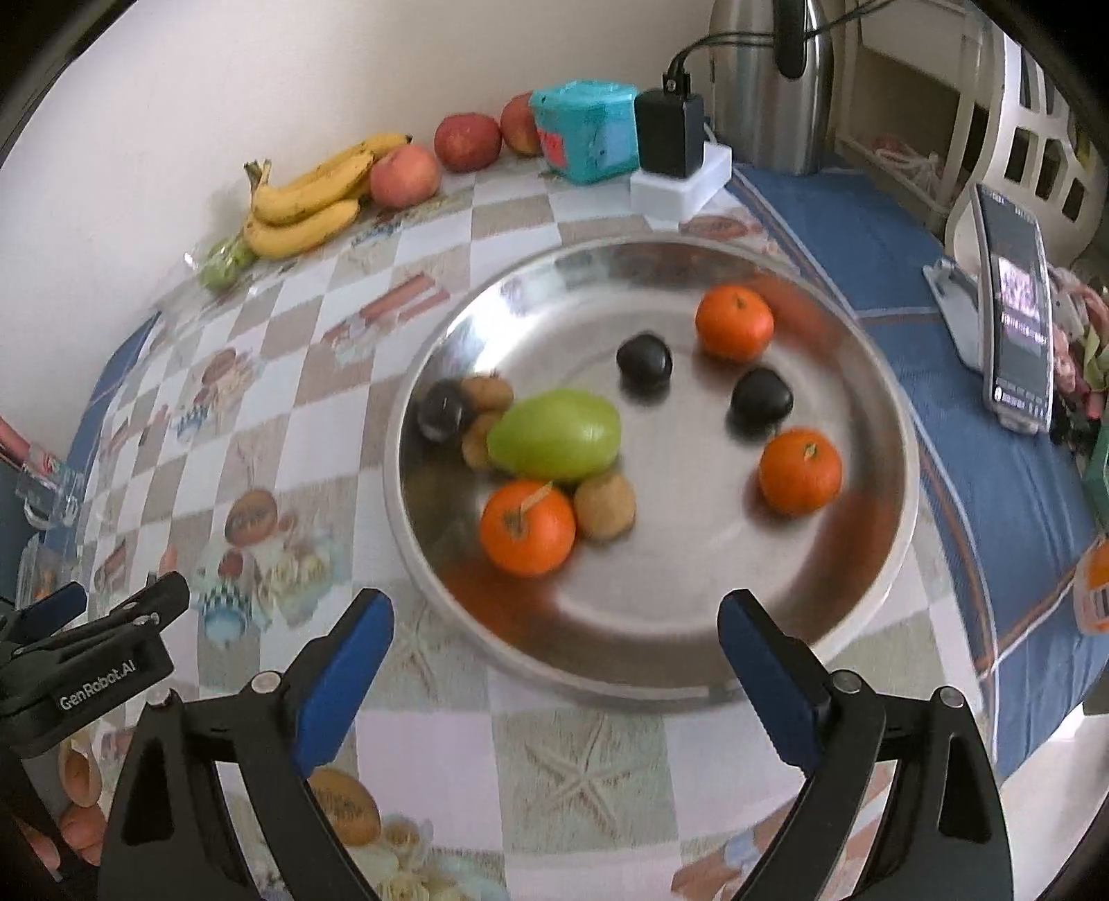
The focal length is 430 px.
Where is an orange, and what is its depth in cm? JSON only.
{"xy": [525, 530], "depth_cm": 15.0}
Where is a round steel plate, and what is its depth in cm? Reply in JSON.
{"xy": [622, 624], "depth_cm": 15.7}
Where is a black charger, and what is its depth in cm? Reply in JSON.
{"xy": [679, 126], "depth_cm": 20.0}
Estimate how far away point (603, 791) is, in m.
0.127
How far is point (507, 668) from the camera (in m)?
0.128
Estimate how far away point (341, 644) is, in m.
0.081
